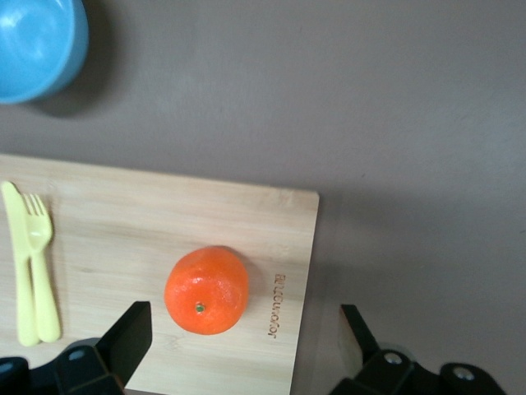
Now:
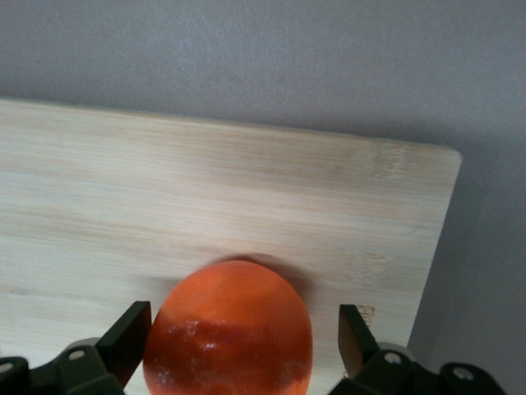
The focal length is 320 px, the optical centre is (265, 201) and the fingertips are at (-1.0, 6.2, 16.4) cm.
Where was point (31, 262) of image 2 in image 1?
[97, 253]
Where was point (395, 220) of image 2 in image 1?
[291, 227]
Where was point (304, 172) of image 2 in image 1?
[245, 203]
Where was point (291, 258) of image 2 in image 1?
[240, 248]
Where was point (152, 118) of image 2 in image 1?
[171, 175]
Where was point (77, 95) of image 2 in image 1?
[132, 163]
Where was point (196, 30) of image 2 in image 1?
[194, 134]
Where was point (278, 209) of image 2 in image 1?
[233, 222]
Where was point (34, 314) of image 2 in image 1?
[93, 285]
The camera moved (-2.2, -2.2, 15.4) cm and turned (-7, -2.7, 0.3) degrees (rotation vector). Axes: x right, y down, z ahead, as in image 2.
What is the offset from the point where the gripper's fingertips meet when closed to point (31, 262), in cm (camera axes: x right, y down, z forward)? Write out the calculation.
Same point in image 1: (97, 253)
Lens distortion: small
With the camera's turn undone = (97, 253) rotated by (7, 2.7, -0.3) degrees = (118, 214)
Disparity in x = 118 - 31 = 87 px
Pixels from centre = 118 - 265 = -147 px
Depth = (focal length * move right - pixels from centre * move ahead) / disparity = (320 * (-2.2) - (-147) * 15.4) / 87 = (-704 - (-2263.8)) / 87 = 1559.8 / 87 = 17.9 cm
Right of the camera: about -13.3 cm
Down from the camera: about 3.5 cm
From the fingertips = (right, down, depth) - fingertips = (-13.3, 3.5, 17.9) - (-1.0, 6.2, 16.4) = (-12.3, -2.7, 1.5) cm
Between the fingers? no
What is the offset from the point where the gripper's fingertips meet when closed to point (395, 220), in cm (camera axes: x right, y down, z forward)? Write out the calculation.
Same point in image 1: (291, 227)
Lens distortion: small
With the camera's turn undone = (291, 227) rotated by (7, 2.7, -0.3) degrees = (306, 188)
Disparity in x = 306 - 395 = -89 px
Pixels from centre = 306 - 265 = 41 px
Depth = (focal length * move right - pixels from centre * move ahead) / disparity = (320 * (-2.2) - 41 * 15.4) / (-89) = (-704 - 631.4) / (-89) = -1335.4 / (-89) = 15.0 cm
Right of the camera = (x - centre x) * depth / focal length = (395 - 265) * 15.0 / 320 = 6.1 cm
Down from the camera = (y - centre y) * depth / focal length = (220 - 201) * 15.0 / 320 = 0.9 cm
From the fingertips = (right, down, depth) - fingertips = (6.1, 0.9, 15.0) - (-1.0, 6.2, 16.4) = (7.1, -5.3, -1.4) cm
Between the fingers? no
